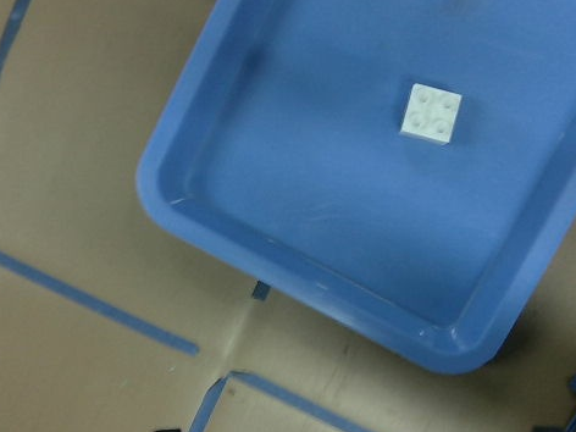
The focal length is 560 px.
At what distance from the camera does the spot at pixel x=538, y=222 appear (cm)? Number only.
38.3
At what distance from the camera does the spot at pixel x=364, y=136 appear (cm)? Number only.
40.7
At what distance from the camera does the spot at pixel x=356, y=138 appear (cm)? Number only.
40.8
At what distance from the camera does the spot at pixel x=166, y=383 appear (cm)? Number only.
43.9
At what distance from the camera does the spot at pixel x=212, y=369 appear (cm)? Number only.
43.3
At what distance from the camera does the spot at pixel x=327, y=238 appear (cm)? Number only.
41.4
